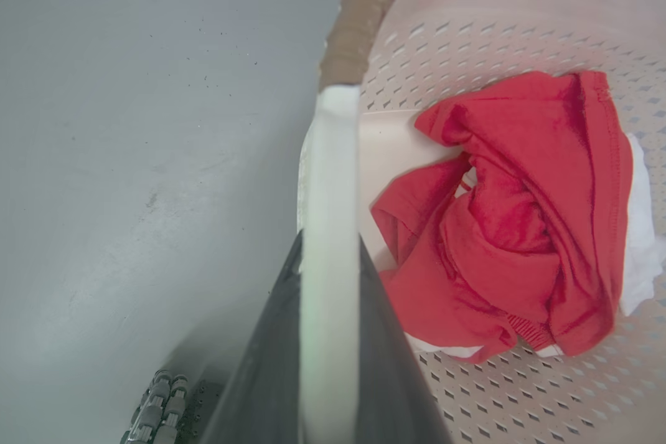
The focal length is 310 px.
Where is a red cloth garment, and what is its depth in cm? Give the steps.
Pixel: (508, 251)
Edge pixels: (494, 85), (513, 346)
Apparent size = √((513 - 494)² + (346 - 85)²) = 262 px
Real size ≈ 19.1 cm
Depth = focal length × real size / apparent size = 310 × 19.1 / 262 = 22.6 cm
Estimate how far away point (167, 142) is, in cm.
25.4
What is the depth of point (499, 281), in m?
0.210
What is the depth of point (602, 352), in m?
0.231
